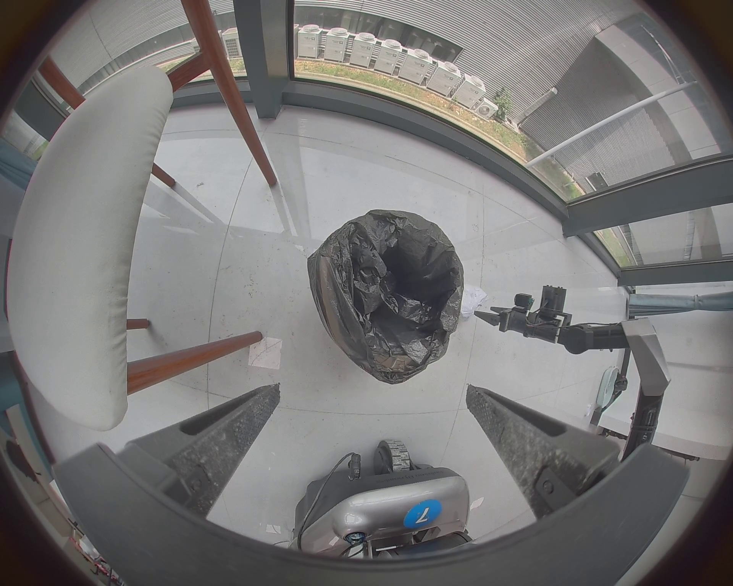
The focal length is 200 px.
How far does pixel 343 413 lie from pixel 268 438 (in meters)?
0.24

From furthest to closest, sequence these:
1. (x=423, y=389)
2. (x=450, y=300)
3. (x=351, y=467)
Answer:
(x=423, y=389)
(x=351, y=467)
(x=450, y=300)

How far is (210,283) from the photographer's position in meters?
0.44

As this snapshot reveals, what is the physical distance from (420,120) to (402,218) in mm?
562

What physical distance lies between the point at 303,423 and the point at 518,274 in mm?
924

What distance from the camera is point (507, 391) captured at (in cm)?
65.4

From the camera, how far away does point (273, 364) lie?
1.563 ft

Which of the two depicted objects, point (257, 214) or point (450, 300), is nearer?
point (450, 300)

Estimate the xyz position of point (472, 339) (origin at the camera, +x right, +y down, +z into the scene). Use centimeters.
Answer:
(36.4, 15.8, 60.9)

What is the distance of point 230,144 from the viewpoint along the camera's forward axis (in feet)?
1.47

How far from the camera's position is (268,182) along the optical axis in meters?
0.46

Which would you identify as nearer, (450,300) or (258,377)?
(450,300)

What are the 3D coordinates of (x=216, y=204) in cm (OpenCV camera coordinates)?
(-41.1, -24.6, 44.5)

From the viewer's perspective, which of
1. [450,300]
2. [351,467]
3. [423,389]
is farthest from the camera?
[423,389]

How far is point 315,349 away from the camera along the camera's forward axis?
50.1cm

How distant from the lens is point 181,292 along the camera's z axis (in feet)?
1.38

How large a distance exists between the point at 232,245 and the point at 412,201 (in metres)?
0.53

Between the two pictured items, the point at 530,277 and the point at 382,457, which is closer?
the point at 382,457

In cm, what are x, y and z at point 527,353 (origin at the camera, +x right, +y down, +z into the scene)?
(70.2, 26.1, 67.9)

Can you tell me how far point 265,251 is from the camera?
47.8 centimetres

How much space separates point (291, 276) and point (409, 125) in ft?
2.06

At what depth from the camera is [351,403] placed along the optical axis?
0.52 m

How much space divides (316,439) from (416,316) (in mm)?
474
